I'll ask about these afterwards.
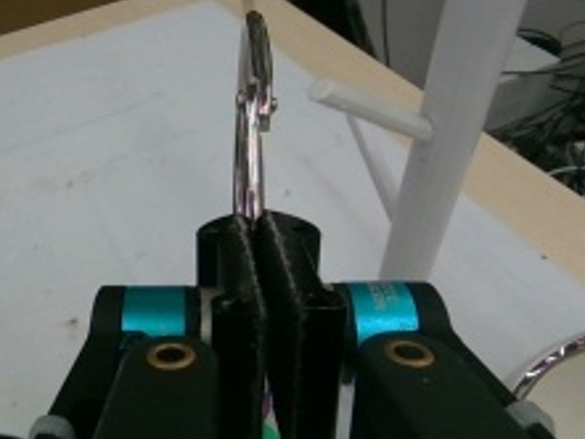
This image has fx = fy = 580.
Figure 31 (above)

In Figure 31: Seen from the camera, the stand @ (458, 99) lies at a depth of 18 centimetres.
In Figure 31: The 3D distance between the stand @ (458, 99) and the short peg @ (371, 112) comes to 3 centimetres.
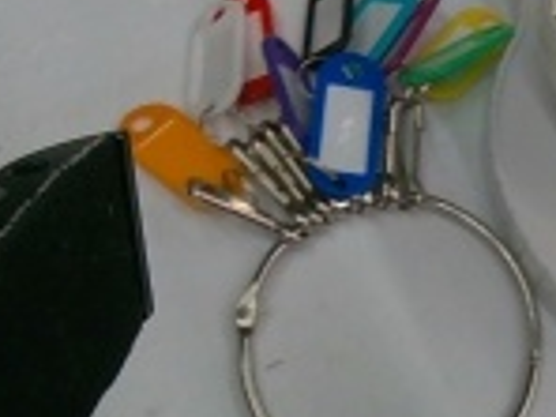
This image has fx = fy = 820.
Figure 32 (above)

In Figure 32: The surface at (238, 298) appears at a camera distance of 24 centimetres.
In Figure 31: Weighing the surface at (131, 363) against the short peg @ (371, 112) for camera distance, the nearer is the surface at (131, 363).
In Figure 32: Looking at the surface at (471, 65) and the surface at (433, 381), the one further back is the surface at (471, 65).
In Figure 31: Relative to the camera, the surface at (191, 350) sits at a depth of 7 centimetres.
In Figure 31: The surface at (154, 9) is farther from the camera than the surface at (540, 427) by 51 centimetres.
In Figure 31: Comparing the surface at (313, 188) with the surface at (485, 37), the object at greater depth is the surface at (313, 188).
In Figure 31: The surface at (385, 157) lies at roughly 38 centimetres from the camera.
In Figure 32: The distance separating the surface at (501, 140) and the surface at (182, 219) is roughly 10 centimetres.
